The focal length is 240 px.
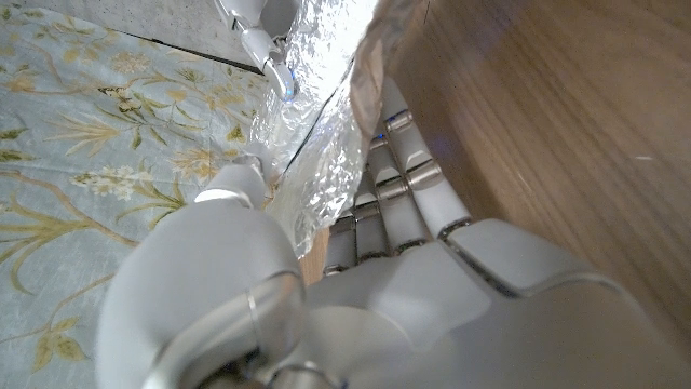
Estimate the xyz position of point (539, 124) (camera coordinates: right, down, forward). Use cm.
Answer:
(13.4, -4.7, 16.2)

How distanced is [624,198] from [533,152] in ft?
0.163

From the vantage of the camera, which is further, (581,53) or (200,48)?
(200,48)

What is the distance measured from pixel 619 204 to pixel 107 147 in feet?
2.270

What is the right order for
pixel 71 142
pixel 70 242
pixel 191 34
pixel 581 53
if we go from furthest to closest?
pixel 191 34 > pixel 71 142 > pixel 70 242 > pixel 581 53

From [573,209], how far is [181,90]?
794 mm

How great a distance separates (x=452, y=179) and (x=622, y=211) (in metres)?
0.101

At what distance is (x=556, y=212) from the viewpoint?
5.91 inches

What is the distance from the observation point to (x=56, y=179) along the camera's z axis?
391 mm

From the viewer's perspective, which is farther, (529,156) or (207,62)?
(207,62)

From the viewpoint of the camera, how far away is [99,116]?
1.616ft

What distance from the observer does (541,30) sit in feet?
0.545

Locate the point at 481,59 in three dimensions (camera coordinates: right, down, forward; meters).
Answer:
(0.118, -0.108, 0.201)

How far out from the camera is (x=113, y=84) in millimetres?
554

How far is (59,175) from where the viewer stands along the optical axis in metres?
0.397

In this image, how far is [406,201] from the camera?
99 mm

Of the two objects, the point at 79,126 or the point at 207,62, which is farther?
the point at 207,62

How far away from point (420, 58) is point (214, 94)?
0.627 metres

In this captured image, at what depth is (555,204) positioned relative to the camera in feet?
0.495

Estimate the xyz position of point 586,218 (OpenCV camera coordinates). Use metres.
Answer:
(0.142, 0.010, 0.138)

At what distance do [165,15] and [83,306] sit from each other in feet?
2.385

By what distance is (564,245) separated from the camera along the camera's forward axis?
14.6 centimetres

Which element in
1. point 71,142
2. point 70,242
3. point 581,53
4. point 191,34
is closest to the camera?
point 581,53
